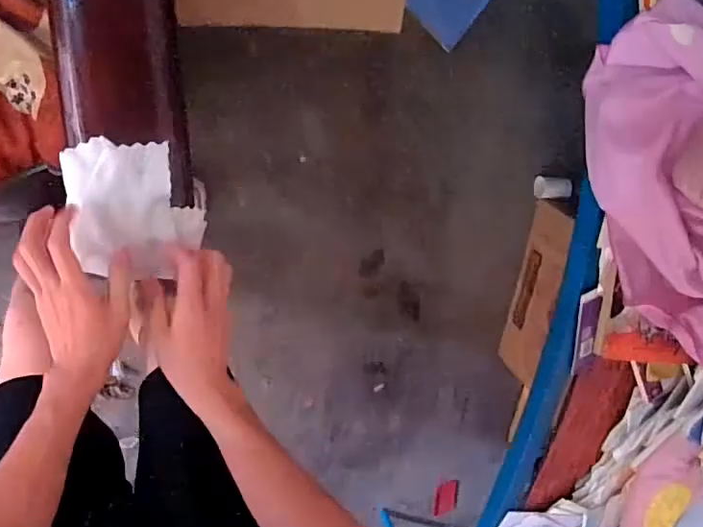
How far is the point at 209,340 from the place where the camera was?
531 mm

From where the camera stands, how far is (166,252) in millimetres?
552

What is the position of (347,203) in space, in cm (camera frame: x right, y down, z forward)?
(-0.6, -12.3, 123.2)

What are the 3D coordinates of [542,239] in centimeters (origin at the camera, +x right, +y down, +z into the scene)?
(47.2, -5.4, 138.0)

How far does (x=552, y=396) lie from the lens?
3.268 ft

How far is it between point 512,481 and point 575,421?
0.538 feet

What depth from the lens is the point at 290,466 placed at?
1.628ft

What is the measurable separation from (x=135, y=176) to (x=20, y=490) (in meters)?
0.298

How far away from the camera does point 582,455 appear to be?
3.534 feet

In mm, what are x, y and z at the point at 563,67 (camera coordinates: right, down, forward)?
(499, -412, 1210)

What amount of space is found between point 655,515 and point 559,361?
0.396 meters

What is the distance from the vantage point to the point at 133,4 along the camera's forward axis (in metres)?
0.472

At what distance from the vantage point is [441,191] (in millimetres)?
1288

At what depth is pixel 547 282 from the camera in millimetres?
1417

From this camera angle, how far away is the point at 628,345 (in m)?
0.877
